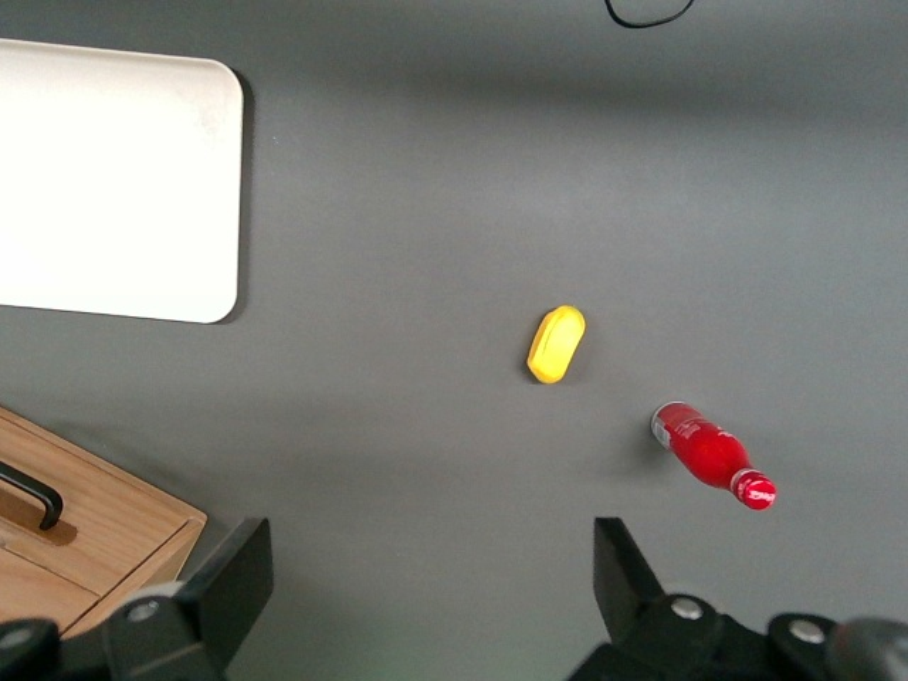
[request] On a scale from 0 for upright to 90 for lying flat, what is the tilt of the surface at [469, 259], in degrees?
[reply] 90
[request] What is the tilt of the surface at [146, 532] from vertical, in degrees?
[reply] 1
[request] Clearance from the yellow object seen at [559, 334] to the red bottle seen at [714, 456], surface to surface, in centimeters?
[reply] 11.5
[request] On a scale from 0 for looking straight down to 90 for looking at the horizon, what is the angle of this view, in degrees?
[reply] 8
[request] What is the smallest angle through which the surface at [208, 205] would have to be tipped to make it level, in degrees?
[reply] 0
